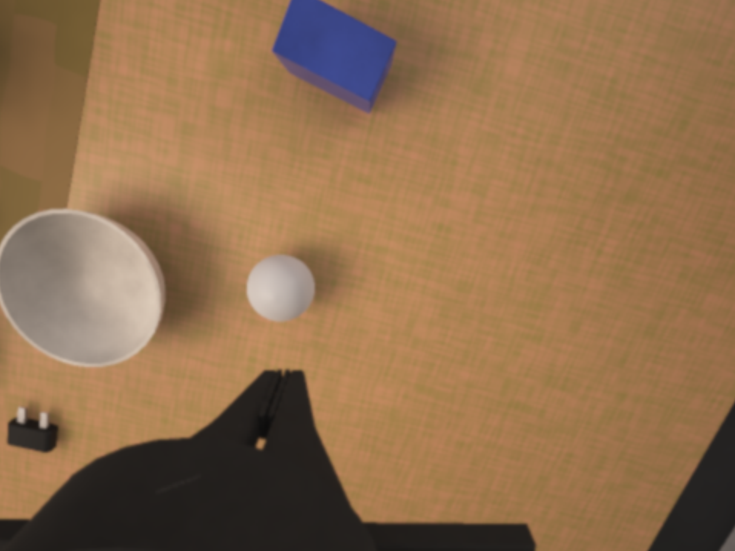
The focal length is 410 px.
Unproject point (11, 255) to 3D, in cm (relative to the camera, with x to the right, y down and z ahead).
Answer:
(-28.7, -1.6, 32.5)

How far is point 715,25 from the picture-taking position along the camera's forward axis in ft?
1.055

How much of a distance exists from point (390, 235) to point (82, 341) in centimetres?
29.0

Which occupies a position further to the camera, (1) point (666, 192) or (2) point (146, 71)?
(1) point (666, 192)

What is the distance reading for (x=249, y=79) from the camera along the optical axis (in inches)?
13.02

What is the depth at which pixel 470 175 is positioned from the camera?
1.150 ft

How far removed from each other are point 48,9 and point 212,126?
0.483ft

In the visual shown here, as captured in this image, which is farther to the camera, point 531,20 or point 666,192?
point 666,192

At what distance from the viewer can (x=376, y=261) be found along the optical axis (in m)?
0.370

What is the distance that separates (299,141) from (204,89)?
8.6 cm

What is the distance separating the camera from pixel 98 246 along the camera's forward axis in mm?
360

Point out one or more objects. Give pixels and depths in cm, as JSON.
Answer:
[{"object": "bowl", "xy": [79, 287], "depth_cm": 37.0}, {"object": "ball", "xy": [280, 287], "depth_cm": 31.8}, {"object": "box", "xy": [333, 51], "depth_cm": 26.6}, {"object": "plug", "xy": [32, 432], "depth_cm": 39.8}]

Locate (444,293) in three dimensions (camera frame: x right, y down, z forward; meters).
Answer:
(0.071, 0.017, 0.378)

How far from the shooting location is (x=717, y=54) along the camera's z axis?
32.7cm

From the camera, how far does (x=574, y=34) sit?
323 mm

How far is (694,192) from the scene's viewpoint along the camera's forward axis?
0.354m

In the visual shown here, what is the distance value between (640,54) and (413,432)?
387 millimetres

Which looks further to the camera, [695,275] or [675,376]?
[675,376]
